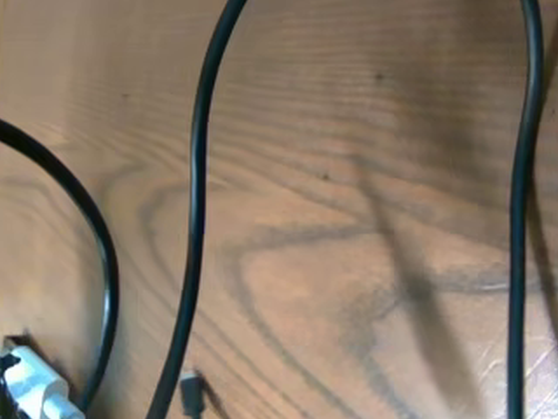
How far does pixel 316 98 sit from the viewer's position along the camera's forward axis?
10.26 inches

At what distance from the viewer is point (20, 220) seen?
64.5 cm

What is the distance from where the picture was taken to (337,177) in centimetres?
24.5

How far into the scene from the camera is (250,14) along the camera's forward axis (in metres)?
0.311

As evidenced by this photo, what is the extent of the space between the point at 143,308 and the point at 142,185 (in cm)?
8.6

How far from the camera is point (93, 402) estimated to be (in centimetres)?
43.8

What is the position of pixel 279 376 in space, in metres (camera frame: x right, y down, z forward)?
(0.000, 0.078, 0.263)

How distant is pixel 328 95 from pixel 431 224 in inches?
3.23

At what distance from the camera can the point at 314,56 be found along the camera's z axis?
26.4cm

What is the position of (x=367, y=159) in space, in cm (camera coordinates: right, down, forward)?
(3.6, -2.0, 23.2)

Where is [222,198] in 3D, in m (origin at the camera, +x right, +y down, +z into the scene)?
(-0.032, -0.006, 0.317)

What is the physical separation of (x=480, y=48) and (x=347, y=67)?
6.5cm

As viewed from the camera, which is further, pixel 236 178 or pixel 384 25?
pixel 236 178

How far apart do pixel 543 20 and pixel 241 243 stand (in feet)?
0.577

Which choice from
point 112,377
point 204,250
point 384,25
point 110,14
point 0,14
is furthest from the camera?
point 0,14

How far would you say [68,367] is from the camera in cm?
48.4

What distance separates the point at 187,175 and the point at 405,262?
178 mm

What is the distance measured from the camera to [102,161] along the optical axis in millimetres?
466

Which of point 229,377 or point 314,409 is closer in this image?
point 314,409

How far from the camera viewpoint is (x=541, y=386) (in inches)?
6.61

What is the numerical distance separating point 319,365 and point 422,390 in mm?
54

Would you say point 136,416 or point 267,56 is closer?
point 267,56

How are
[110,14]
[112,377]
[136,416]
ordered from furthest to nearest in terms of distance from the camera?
1. [110,14]
2. [112,377]
3. [136,416]
